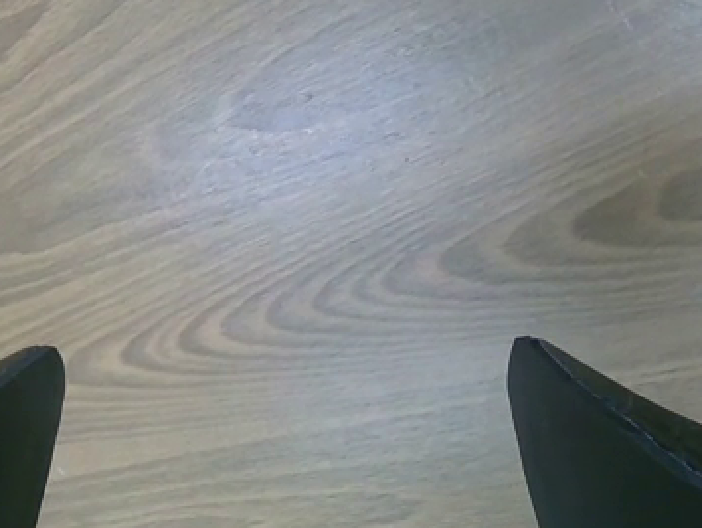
Q1. Distance of the spot at pixel 461,252 from the lens?
a: 11.5 cm b: 24.0 cm
A1. b: 24.0 cm

Q2. How far would I have to move to get from the spot at pixel 491,372 to the spot at pixel 602,222 in a straight line?
a: 2.7 cm b: 5.8 cm
A2. b: 5.8 cm

Q3. depth from camera for the spot at pixel 534,521
a: 8.5 cm b: 14.6 cm c: 25.1 cm
A3. c: 25.1 cm

